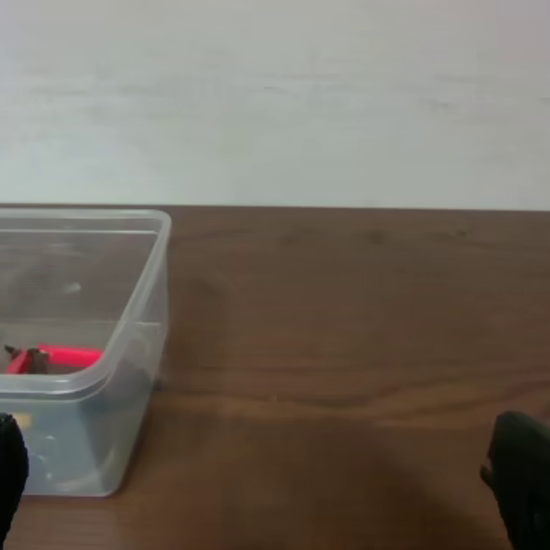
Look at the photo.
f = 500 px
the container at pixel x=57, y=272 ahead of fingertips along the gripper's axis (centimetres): 29.8
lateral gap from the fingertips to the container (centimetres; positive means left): +15.9
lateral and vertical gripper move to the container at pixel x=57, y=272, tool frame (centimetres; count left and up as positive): +15.9, -9.8
